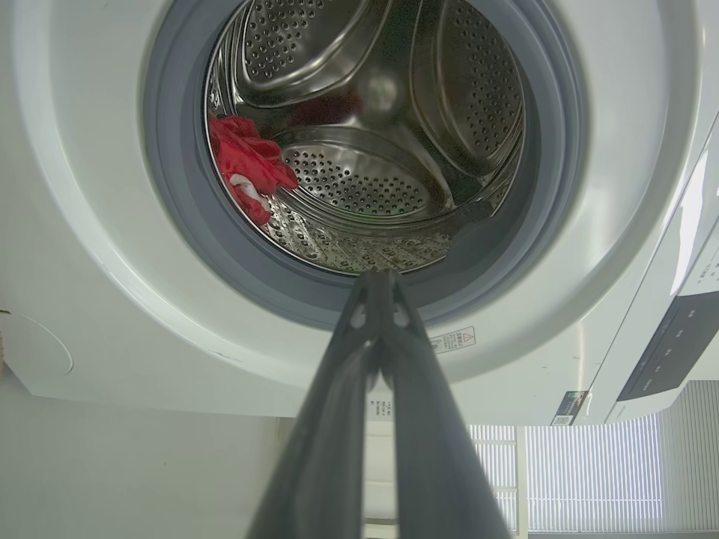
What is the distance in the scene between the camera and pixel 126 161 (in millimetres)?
318

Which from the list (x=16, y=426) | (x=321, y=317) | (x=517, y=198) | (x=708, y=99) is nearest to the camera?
(x=708, y=99)

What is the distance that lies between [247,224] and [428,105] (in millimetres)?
403

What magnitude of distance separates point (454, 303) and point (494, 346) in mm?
67

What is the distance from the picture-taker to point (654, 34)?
8.36 inches

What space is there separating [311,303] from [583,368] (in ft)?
0.952

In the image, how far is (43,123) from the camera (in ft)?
0.963

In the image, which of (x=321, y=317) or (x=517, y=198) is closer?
(x=517, y=198)

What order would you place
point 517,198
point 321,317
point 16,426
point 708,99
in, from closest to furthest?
point 708,99
point 517,198
point 321,317
point 16,426

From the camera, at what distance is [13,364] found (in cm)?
46.6

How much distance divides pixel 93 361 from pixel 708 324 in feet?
2.188

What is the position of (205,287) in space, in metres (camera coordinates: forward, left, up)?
(0.381, 0.154, -0.018)

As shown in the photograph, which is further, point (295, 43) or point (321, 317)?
point (295, 43)

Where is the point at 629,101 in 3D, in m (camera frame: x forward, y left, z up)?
(0.240, -0.192, 0.120)

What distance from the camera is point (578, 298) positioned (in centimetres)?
32.8

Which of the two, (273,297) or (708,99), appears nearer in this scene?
(708,99)

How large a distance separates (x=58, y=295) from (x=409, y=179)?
0.556 metres

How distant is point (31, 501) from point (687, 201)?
866 mm

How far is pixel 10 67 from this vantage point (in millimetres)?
265

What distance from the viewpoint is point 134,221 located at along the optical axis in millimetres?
348

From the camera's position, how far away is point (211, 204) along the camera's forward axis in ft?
1.202

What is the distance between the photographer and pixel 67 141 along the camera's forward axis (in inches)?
12.18

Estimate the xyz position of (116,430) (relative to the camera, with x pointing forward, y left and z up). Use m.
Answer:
(0.698, 0.445, -0.296)
